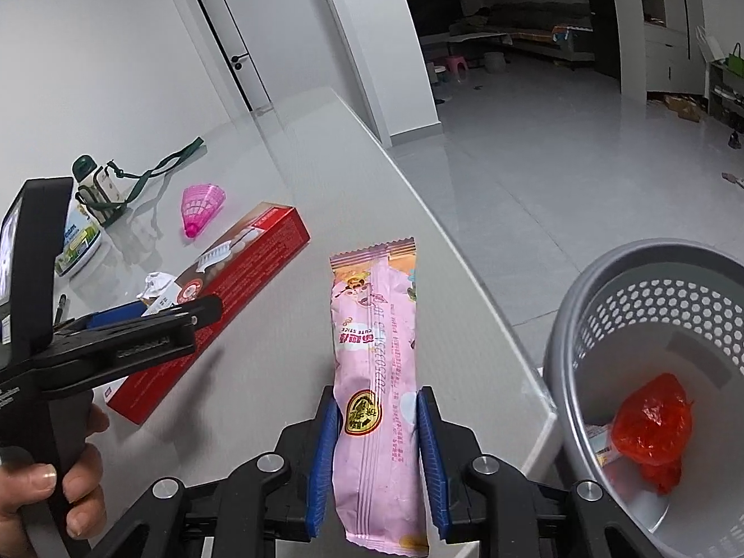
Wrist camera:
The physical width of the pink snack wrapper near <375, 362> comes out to 26mm.
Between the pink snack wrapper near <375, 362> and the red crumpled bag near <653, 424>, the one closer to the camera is the pink snack wrapper.
